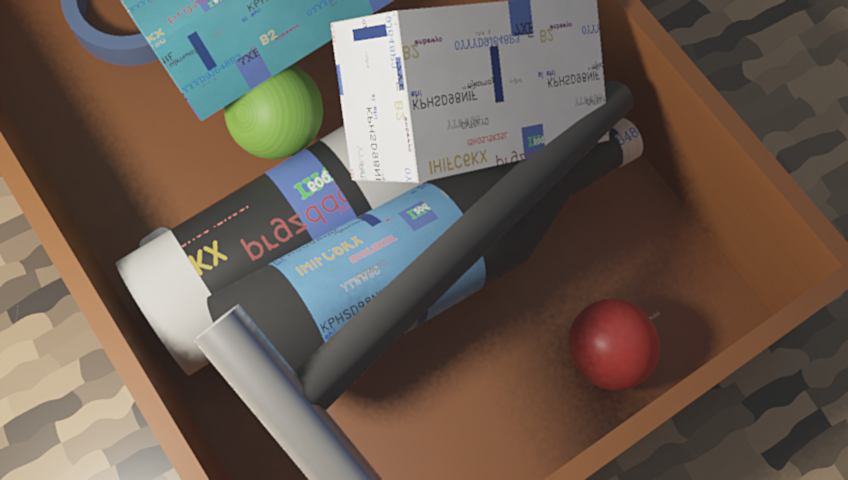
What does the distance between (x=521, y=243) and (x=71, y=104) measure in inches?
14.49

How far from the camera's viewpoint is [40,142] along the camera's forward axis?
744 millimetres

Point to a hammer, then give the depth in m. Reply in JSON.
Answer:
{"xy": [388, 313], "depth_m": 0.512}

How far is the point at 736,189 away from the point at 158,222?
0.403 m

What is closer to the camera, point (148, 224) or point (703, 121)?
point (703, 121)

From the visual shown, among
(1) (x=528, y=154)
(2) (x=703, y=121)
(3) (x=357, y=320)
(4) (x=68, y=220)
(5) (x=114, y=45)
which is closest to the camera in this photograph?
(3) (x=357, y=320)

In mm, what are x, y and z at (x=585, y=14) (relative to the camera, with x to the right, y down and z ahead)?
(100, -140, 625)

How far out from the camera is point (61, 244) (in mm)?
596

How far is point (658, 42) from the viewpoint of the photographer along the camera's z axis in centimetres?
64.7

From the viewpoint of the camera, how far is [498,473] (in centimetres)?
67.1

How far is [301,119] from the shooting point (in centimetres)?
64.8

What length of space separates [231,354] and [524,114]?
0.777ft

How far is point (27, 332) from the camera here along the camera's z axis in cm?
70.0

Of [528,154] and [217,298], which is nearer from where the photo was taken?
[217,298]

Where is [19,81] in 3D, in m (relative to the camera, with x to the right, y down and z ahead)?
(-0.306, -0.120, 0.761)

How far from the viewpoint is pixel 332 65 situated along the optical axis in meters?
0.769

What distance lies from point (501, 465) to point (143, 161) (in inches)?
13.37

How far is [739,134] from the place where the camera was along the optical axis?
627 mm
